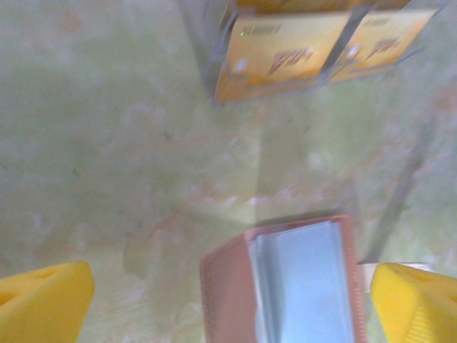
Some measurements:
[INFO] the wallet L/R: Right.
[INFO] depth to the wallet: 7 inches.
